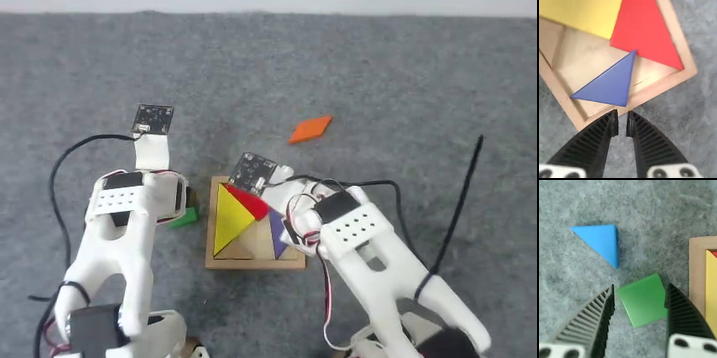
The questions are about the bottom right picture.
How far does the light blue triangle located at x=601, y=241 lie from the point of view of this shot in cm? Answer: 12 centimeters
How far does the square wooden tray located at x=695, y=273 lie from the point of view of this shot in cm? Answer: 11 centimeters
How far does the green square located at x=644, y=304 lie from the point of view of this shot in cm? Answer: 12 centimeters
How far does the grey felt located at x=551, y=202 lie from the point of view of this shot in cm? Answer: 12 centimeters
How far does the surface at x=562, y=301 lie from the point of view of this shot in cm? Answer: 14 centimeters
